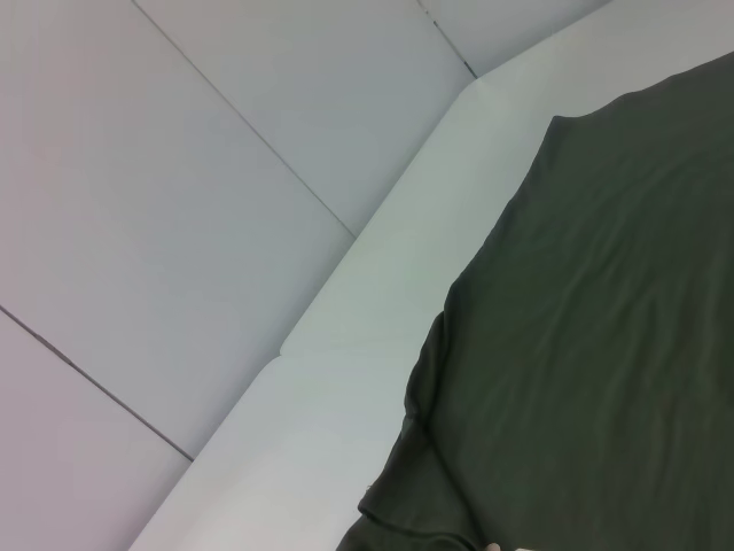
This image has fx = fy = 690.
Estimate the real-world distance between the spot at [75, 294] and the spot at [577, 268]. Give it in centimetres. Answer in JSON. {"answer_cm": 55.9}
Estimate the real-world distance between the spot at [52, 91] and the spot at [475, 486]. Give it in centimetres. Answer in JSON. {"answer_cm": 65.8}
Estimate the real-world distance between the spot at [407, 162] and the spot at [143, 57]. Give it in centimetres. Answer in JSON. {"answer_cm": 42.1}
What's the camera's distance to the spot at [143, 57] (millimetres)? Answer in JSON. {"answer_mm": 862}
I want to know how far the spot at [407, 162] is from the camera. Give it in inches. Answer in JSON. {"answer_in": 43.3}
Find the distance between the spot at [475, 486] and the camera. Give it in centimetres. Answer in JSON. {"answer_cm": 43.1}
